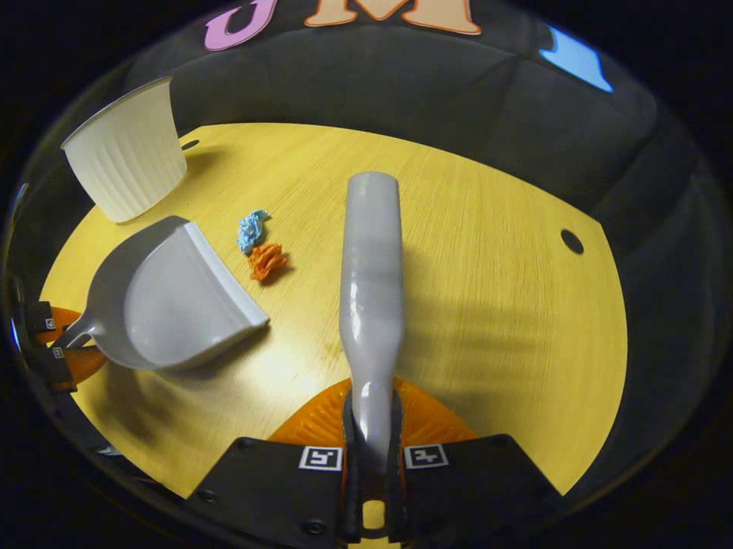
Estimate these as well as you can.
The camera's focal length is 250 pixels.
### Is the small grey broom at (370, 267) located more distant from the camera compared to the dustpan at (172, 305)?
No.

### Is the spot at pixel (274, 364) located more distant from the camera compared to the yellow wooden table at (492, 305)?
No.

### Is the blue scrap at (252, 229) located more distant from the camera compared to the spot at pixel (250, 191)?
No.

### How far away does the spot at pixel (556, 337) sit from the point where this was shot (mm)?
Roughly 194 mm from the viewpoint.

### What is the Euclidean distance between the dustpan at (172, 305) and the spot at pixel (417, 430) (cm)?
~25.4 cm

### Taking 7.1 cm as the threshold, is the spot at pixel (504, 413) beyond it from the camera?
Yes.

